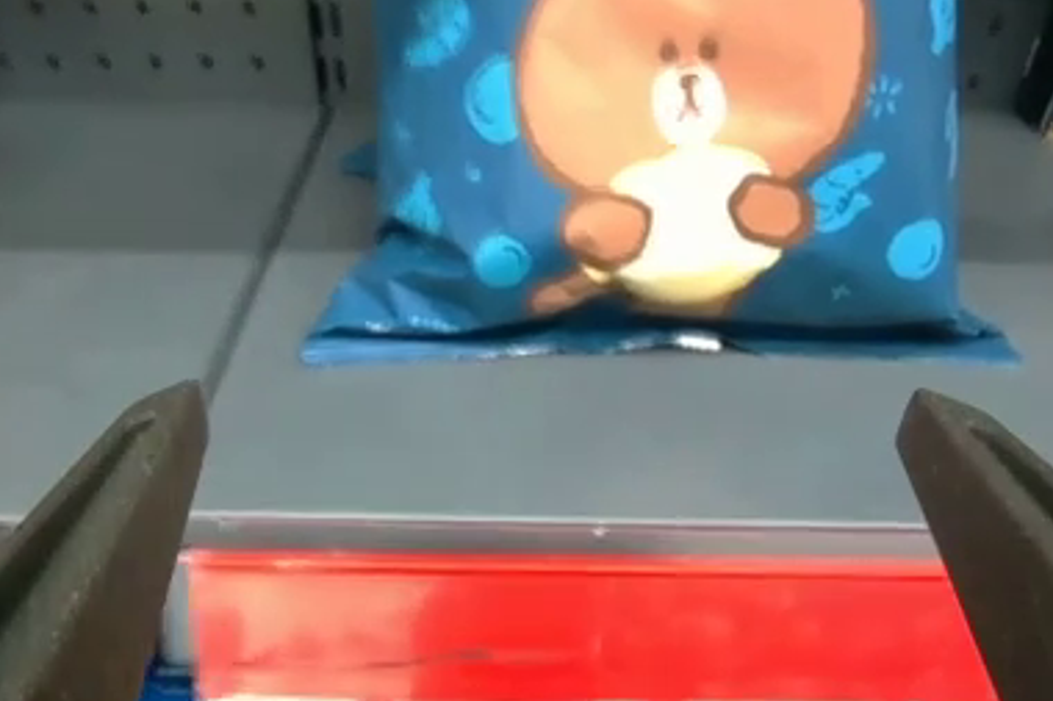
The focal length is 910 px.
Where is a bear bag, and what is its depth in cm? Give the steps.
Position in the image: (652, 137)
Edge pixels: (378, 153), (957, 153)
Span in the image = 957 − 378 = 579 px
Physical span ≈ 14.7 cm
Depth = focal length × physical span ÷ span in the image = 910 × 14.7 ÷ 579 = 23.1 cm
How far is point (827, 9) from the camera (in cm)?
20.2
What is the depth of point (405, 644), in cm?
20.9
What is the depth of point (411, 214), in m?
0.237
